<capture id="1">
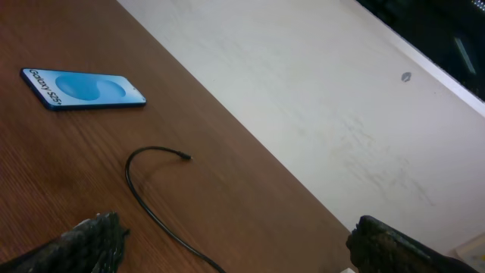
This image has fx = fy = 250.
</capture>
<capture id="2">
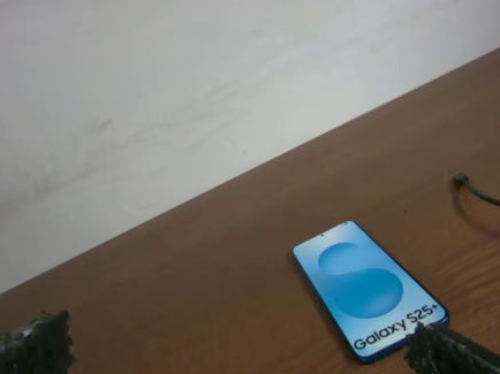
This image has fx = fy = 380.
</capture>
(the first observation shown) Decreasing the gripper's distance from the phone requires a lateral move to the left.
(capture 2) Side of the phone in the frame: right.
